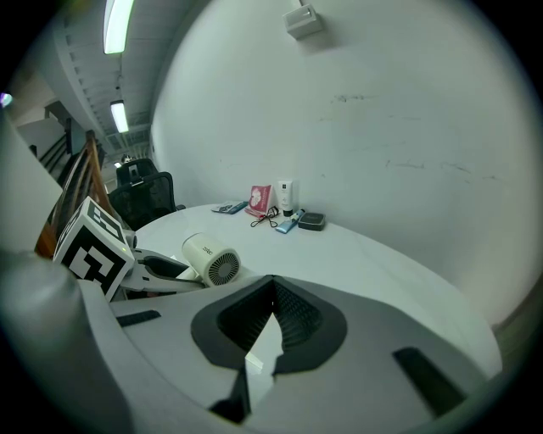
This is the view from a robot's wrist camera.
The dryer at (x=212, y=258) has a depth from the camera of 6.6 in.
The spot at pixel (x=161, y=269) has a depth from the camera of 6.4 in.
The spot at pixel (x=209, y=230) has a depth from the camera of 15.5 in.
